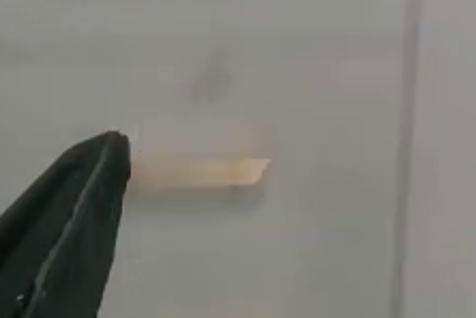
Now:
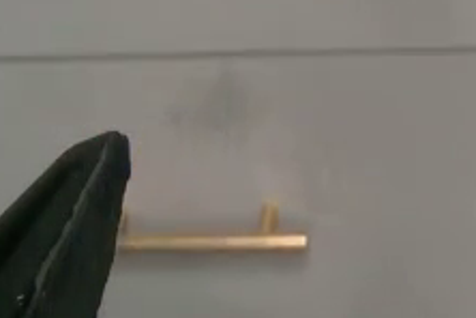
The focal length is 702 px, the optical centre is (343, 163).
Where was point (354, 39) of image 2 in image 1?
[289, 34]
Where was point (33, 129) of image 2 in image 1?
[84, 96]
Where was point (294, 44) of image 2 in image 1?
[254, 37]
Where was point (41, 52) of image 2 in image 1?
[99, 41]
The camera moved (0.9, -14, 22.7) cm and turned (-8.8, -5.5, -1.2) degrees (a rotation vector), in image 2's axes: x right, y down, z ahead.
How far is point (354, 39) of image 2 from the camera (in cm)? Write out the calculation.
Match in image 1: (289, 34)
Lens distortion: small
Without the rotation = (289, 34) rotated by (8.8, 5.5, 1.2) degrees = (360, -82)
Disparity in y = -82 - 39 = -121 px
Pixels from centre = -82 - 163 = -245 px
Depth = (focal length × move down - pixels from centre × move ahead) / disparity = (702 × (-14) - (-245) × 22.7) / (-121) = (-9828 - (-5561.5)) / (-121) = -4266.5 / (-121) = 35.3 cm
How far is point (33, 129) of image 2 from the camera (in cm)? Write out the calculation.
Match in image 1: (84, 96)
Lens distortion: small
Without the rotation = (84, 96) rotated by (8.8, 5.5, 1.2) degrees = (155, -16)
Disparity in y = -16 - 129 = -145 px
Pixels from centre = -16 - 163 = -179 px
Depth = (focal length × move down - pixels from centre × move ahead) / disparity = (702 × (-14) - (-179) × 22.7) / (-145) = (-9828 - (-4063.3)) / (-145) = -5764.7 / (-145) = 39.8 cm
